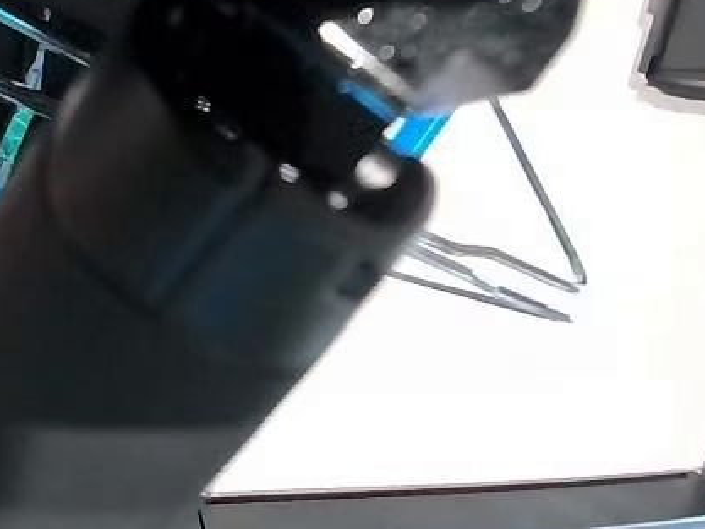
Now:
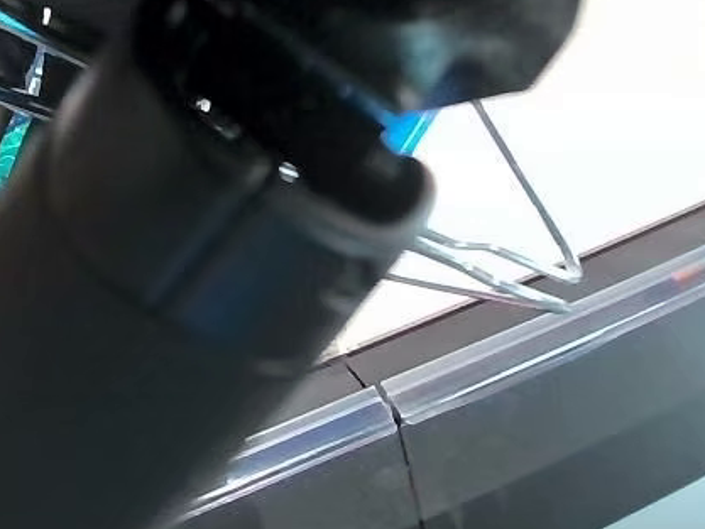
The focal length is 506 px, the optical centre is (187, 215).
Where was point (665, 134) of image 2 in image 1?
[567, 409]
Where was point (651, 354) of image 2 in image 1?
out of view
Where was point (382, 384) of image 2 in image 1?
out of view
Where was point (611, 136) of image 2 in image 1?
[520, 392]
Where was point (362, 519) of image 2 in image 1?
out of view
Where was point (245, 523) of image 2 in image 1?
out of view
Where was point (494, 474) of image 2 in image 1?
out of view
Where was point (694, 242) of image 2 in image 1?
[555, 522]
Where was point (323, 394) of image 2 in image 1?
out of view
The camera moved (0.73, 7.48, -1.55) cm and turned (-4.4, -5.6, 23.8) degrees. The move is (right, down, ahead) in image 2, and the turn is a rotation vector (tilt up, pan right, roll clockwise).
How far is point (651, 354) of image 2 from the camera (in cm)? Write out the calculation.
In image 1: out of view, so can't triangulate
Depth by eye: about 55.7 cm
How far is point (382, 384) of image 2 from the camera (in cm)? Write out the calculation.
In image 1: out of view, so can't triangulate
Depth by eye: about 56.2 cm
